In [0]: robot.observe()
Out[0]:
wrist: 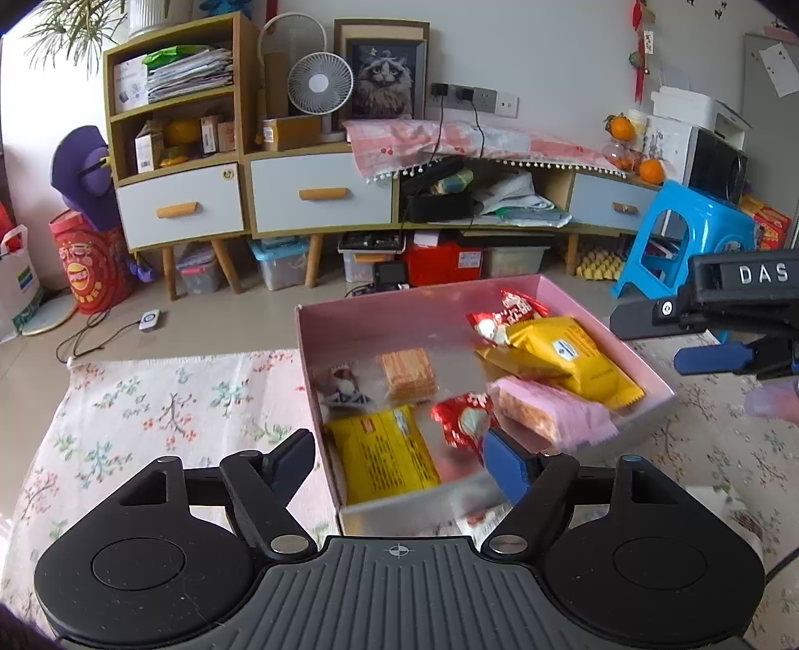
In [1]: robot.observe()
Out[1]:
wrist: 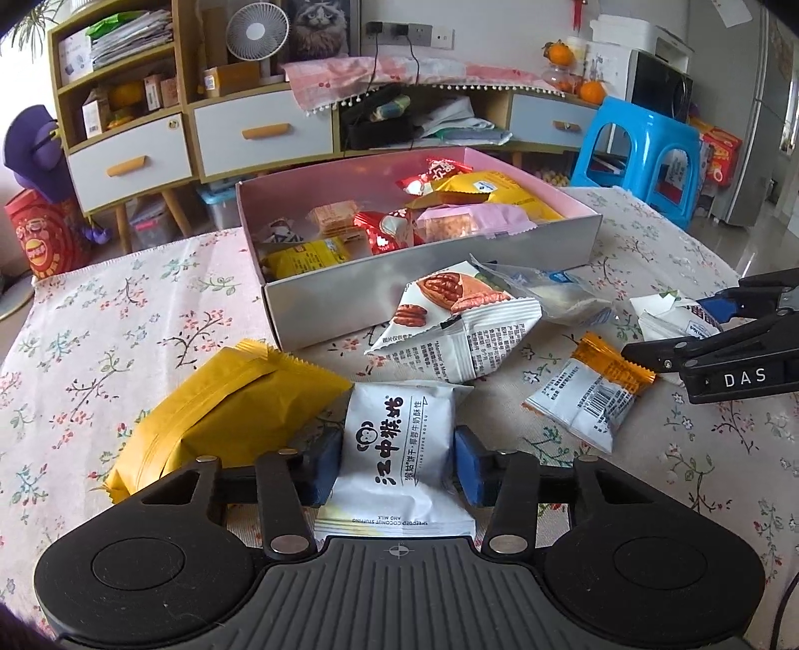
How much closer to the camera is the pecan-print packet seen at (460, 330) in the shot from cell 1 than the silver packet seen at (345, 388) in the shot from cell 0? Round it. 9 centimeters.
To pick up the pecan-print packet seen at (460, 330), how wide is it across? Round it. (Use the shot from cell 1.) 6 centimeters.
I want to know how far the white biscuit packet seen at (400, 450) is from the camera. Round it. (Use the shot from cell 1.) 14 centimeters.
